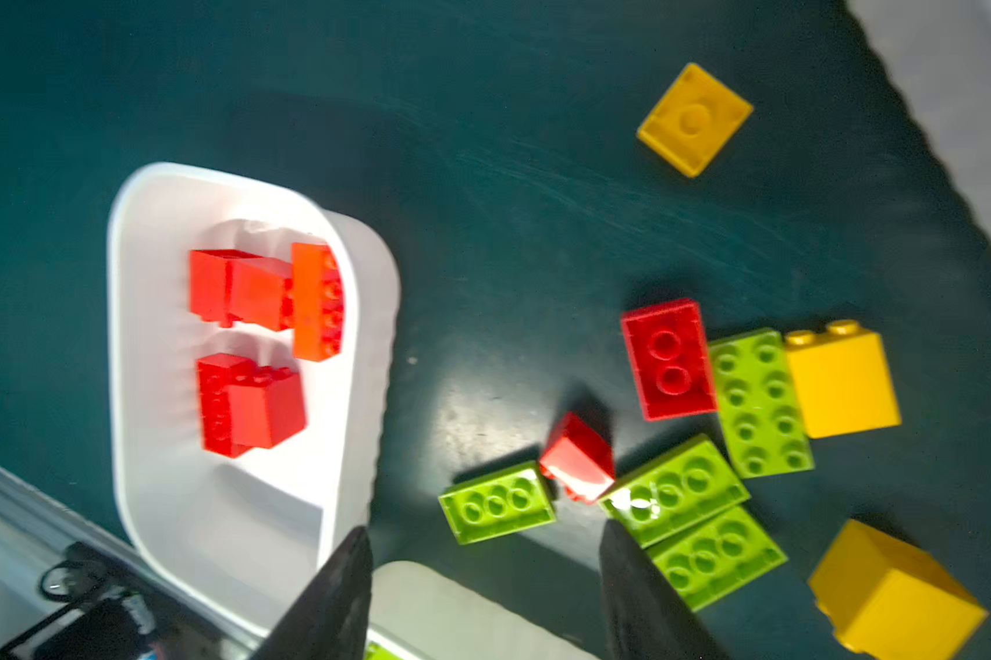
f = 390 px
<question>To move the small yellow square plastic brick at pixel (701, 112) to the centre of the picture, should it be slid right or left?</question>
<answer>Left</answer>
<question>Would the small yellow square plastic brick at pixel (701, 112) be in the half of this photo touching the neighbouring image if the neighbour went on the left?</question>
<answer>No</answer>
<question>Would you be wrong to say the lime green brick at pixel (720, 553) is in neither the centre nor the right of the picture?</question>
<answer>Yes</answer>
